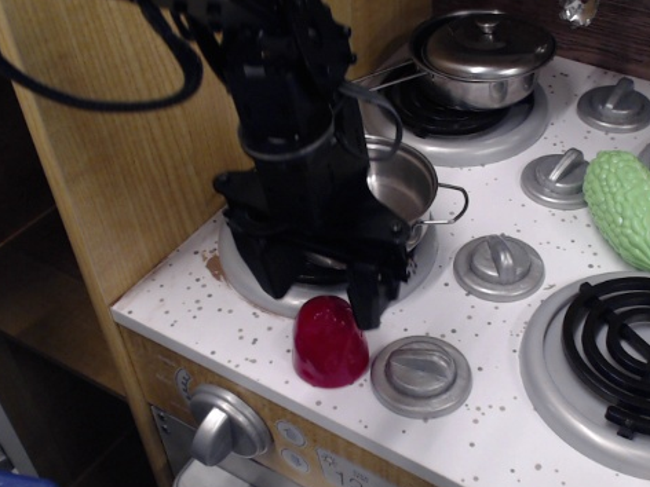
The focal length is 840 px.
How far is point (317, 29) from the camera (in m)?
0.310
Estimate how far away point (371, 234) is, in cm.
35.6
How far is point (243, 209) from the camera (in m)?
0.393
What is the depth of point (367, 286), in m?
0.372
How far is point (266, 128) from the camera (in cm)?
33.0
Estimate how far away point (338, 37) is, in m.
0.325
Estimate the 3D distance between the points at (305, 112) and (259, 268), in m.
0.108
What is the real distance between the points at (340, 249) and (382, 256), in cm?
2.2
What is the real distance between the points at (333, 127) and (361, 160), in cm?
4.0
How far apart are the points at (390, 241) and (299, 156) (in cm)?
5.4
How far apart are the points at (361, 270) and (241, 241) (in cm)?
6.7
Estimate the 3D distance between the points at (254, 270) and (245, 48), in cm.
12.6
